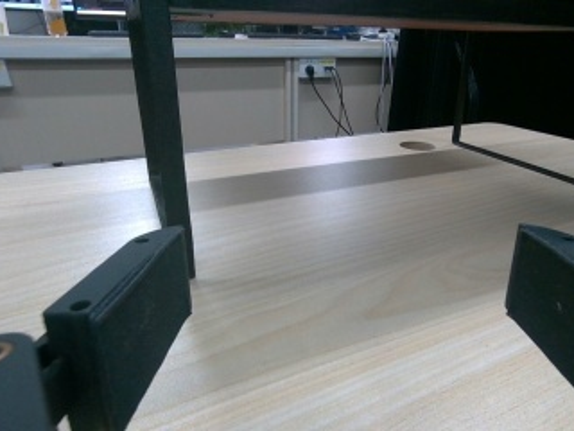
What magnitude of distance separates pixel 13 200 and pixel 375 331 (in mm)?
286

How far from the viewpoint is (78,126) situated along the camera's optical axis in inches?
51.41

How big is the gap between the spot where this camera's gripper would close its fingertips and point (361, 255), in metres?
0.107

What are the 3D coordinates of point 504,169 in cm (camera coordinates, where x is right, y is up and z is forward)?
(21.0, 4.4, 35.9)

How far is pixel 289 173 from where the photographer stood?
35.1cm

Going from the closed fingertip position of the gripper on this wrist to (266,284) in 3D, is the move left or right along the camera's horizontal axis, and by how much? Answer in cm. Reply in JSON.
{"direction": "left", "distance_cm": 2.8}

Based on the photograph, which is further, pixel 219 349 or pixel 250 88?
pixel 250 88

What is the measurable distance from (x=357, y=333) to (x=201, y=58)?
1.350 meters

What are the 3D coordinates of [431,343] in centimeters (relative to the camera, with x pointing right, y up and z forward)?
(5.8, -5.1, 15.1)

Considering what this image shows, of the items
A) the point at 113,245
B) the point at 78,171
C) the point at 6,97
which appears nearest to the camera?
the point at 113,245

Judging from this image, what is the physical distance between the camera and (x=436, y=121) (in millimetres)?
1283

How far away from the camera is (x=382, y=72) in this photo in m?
1.584

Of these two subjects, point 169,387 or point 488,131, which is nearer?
point 169,387

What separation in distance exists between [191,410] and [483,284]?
0.145 meters

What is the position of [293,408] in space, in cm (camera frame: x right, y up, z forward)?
(0.2, -6.3, 12.7)

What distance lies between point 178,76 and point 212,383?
1.350m

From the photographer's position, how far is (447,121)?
1288mm

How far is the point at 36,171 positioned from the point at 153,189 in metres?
0.130

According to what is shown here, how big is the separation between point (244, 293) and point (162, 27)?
117 millimetres

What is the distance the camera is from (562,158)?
394mm

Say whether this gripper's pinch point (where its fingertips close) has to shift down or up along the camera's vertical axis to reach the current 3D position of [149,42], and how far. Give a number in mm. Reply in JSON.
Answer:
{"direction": "up", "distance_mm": 74}

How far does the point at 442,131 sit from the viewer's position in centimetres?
51.6

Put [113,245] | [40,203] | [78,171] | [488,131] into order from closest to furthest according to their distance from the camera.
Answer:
[113,245]
[40,203]
[78,171]
[488,131]

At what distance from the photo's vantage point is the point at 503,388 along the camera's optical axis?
0.129 meters

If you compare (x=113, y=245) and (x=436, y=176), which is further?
(x=436, y=176)

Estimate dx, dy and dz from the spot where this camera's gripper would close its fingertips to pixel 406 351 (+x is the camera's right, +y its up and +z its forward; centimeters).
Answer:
(2.8, -4.5, 3.6)

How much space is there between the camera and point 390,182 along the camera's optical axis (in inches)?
12.93
